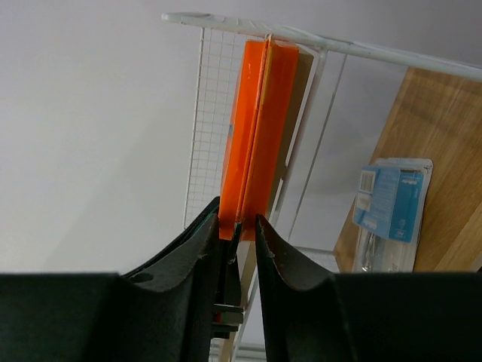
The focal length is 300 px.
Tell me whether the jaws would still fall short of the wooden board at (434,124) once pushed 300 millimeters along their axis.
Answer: no
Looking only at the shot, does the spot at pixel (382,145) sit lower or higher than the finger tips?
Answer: higher
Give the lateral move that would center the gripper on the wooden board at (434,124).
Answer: right by 182 millimeters
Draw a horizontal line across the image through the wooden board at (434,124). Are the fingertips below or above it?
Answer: below
